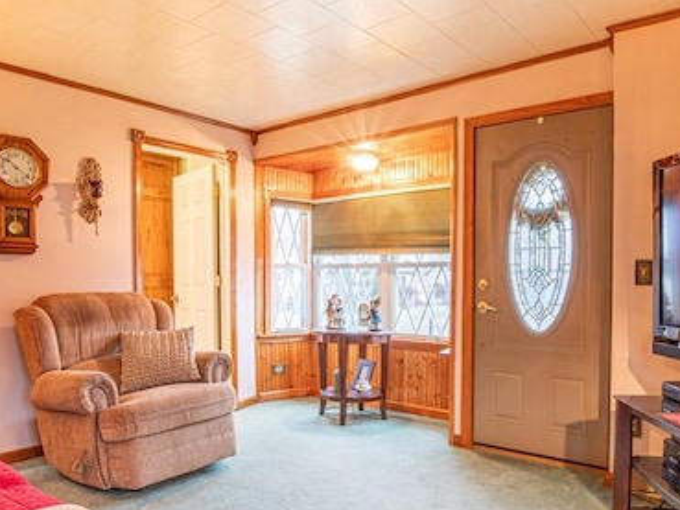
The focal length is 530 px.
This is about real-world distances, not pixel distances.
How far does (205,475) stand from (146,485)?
1.16 ft

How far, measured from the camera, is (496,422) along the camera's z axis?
3.35 meters

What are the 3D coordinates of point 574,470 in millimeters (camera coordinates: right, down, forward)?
(1386, 1275, 2973)

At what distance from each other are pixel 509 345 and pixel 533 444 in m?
0.63

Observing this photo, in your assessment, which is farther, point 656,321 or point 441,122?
point 441,122

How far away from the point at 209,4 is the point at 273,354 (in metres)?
3.10

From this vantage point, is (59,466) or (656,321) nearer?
(656,321)

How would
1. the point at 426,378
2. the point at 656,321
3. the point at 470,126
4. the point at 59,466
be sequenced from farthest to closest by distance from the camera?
1. the point at 426,378
2. the point at 470,126
3. the point at 59,466
4. the point at 656,321

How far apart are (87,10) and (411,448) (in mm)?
3117

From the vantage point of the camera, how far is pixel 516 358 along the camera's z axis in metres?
3.29

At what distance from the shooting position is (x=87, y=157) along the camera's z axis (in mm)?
3774

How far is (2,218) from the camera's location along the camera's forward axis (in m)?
3.36

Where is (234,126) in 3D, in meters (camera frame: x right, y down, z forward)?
(-0.90, -1.11, 4.76)

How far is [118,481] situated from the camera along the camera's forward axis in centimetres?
272

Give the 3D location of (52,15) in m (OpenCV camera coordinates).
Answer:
(-1.43, -1.19, 2.80)

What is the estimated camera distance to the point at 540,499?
8.42 feet

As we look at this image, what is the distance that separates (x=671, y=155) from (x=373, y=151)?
8.17 feet

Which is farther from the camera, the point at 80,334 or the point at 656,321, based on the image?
the point at 80,334

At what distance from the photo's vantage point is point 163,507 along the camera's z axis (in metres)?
2.58

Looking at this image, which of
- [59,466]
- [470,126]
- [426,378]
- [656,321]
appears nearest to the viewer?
[656,321]

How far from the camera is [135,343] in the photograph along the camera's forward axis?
10.6 ft

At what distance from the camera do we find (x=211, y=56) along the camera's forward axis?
10.8 ft

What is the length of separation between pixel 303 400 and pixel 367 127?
2515mm
